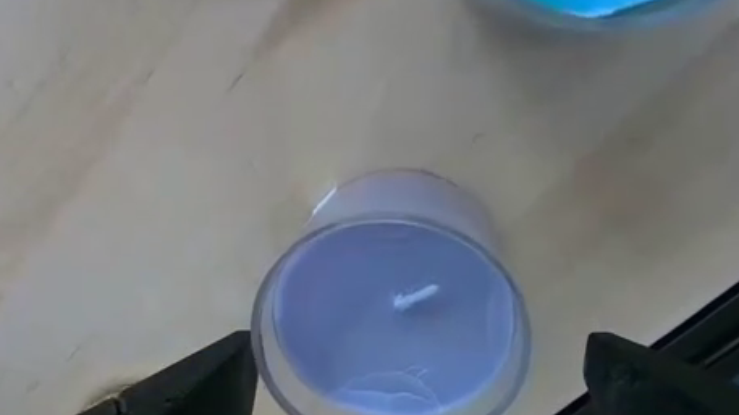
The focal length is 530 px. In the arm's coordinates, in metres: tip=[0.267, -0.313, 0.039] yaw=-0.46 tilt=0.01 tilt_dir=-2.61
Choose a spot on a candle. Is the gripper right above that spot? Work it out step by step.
Candle: at (392, 333)
Where the gripper would land: (416, 332)
Gap right in the picture ≈ -0.005 m
Gap up in the picture ≈ 0.000 m
Picture right, in the arm's axes = (cos(yaw), sin(yaw)) = (cos(-0.46), sin(-0.46)) = (0.896, -0.444)
Picture up, in the arm's axes = (-sin(yaw), cos(yaw)) = (0.444, 0.896)
Move = gap right × picture right + gap up × picture up = -0.005 × (0.896, -0.444) + 0.000 × (0.444, 0.896) = (-0.004, 0.002) m
Goal = tip + move = (0.267, -0.313) + (-0.004, 0.002) = (0.263, -0.311) m
Length of the move = √((-0.004)² + 0.002²) = 0.004 m
Lined up (within 0.02 m)? 0.004 < 0.02, so yes
